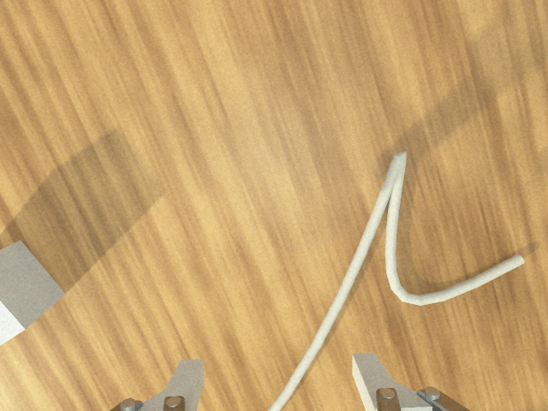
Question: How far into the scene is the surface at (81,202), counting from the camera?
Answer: 0.190 meters, roughly.

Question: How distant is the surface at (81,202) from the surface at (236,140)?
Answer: roughly 0.083 meters

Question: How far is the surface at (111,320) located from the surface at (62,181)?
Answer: It's about 0.077 meters.

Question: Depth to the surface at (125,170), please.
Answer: Depth: 0.187 meters.

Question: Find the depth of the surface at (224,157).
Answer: It's 0.187 meters away.

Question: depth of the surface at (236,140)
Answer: Close to 0.186 meters.

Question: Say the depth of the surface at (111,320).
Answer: Its depth is about 0.204 meters.

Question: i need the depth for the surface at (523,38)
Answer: About 0.181 meters from the camera.

